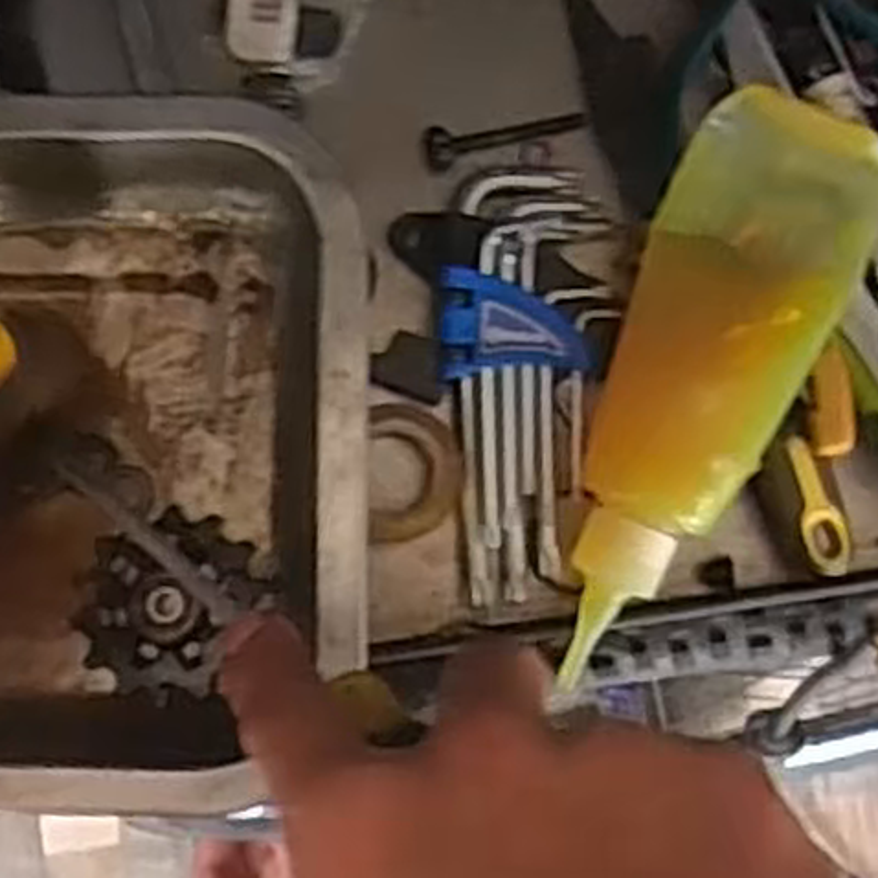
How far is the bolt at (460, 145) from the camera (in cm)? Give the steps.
Opposite edges: (421, 138), (587, 124)
Actual size: about 5.2 cm
Size in the image = sqrt((587 - 421)^2 + (138 - 124)^2) = 167 px
Focal length: about 1400 px
Depth = focal length * actual size / size in the image = 1400 * 5.2 / 167 = 43.6 cm
